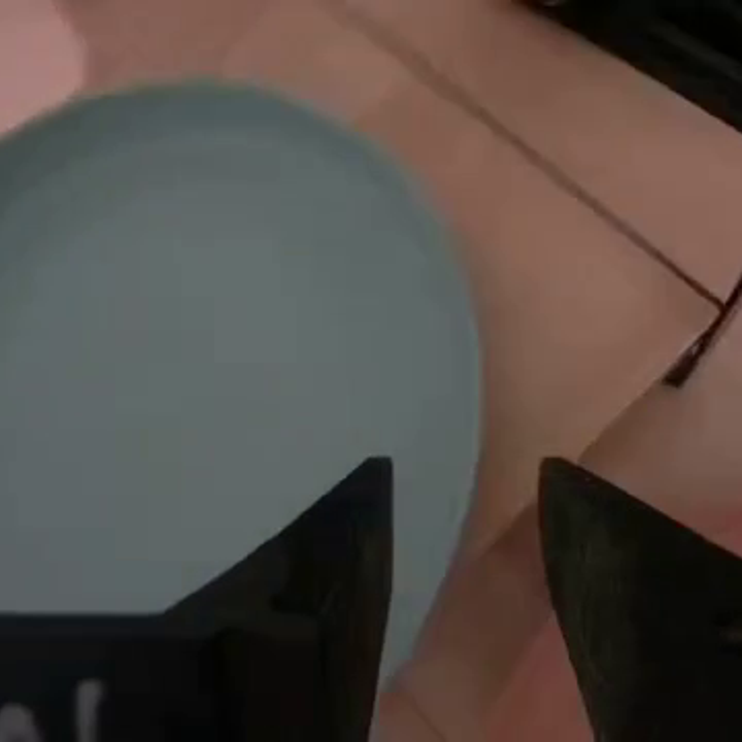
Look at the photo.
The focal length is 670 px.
**Question:** Checking alignment with the light blue plate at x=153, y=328: does the arm go left or right?
**Answer:** left

**Question:** The light blue plate relative to the end effector axis, up/down, as seen from the wrist camera?
**Answer:** 5 millimeters up

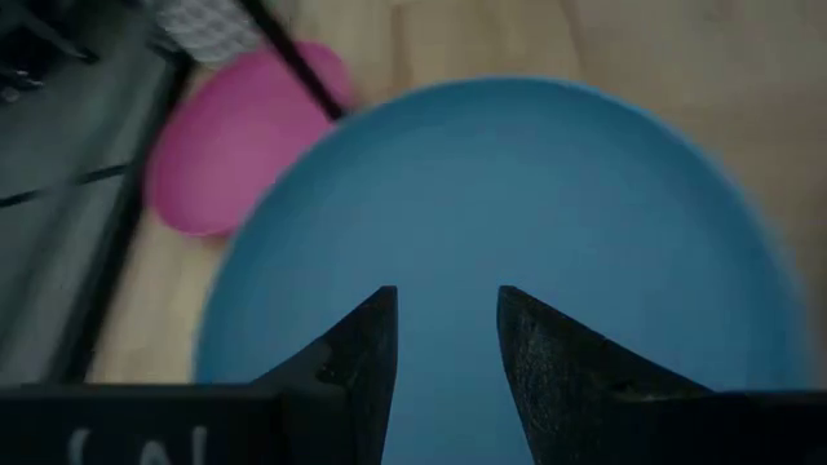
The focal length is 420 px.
**Question:** Checking alignment with the light blue plate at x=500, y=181: does the arm go left or right?
**Answer:** right

**Question:** The light blue plate relative to the end effector axis, up/down, as seen from the wrist camera?
**Answer:** 13 millimeters up

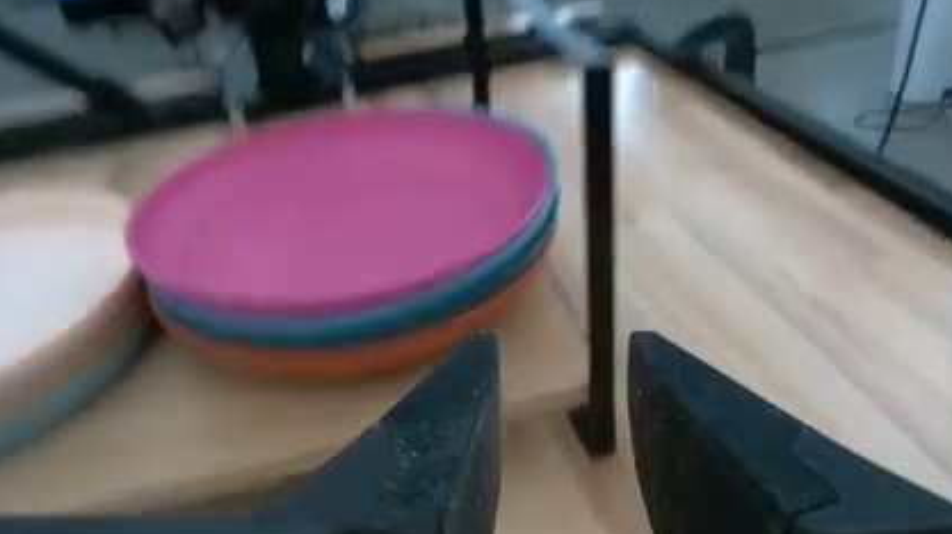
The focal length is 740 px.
**Question:** Checking alignment with the blue plate at x=357, y=329: does the arm go left or right?
**Answer:** left

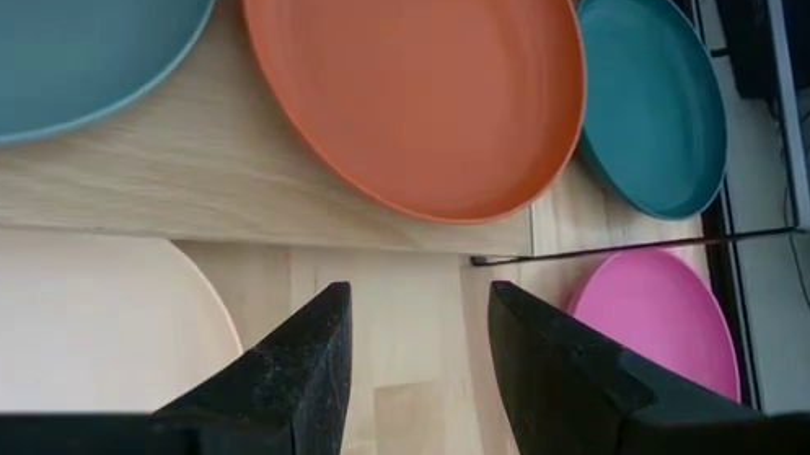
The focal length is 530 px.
**Question:** Checking alignment with the light blue plate at x=33, y=17: does the arm go left or right?
**Answer:** left

